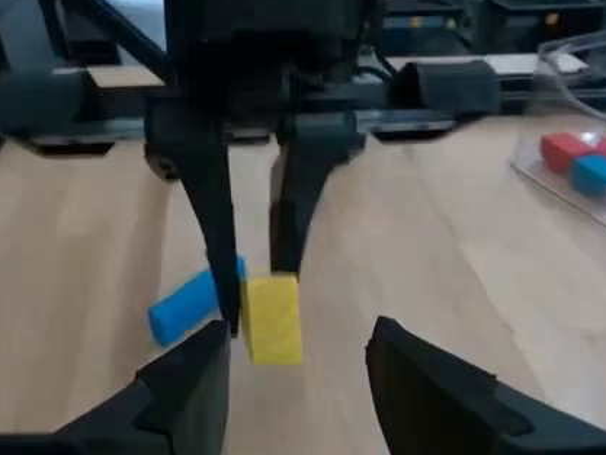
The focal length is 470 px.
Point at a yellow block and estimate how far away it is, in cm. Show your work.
Location: (272, 291)
Edge pixels: (268, 277), (274, 364)
Span in the image = sqrt((274 - 268)^2 + (364 - 277)^2) = 87 px
True span ≈ 2.9 cm
Distance from the camera = focal length * true span / span in the image = 470 * 2.9 / 87 = 15.7 cm
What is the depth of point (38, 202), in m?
0.419
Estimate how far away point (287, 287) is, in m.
0.155
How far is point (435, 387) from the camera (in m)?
0.073
